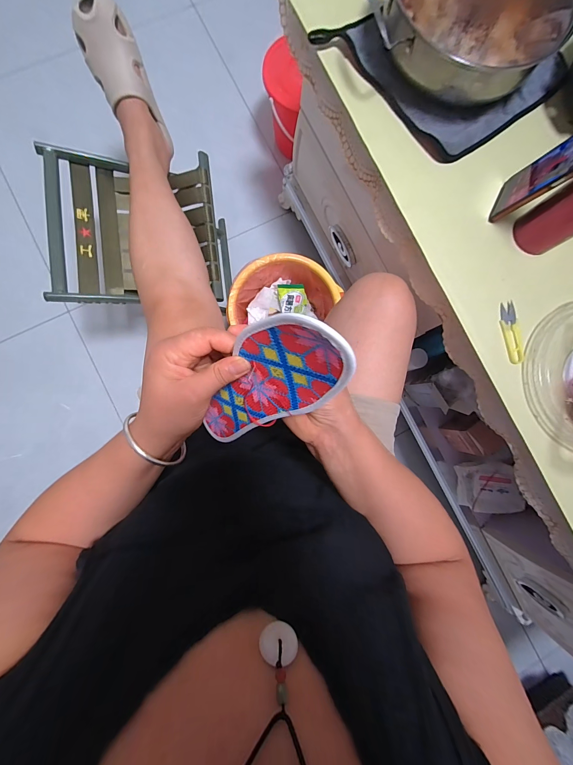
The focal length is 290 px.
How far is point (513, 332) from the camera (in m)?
0.440
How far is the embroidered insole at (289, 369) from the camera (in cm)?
26.8
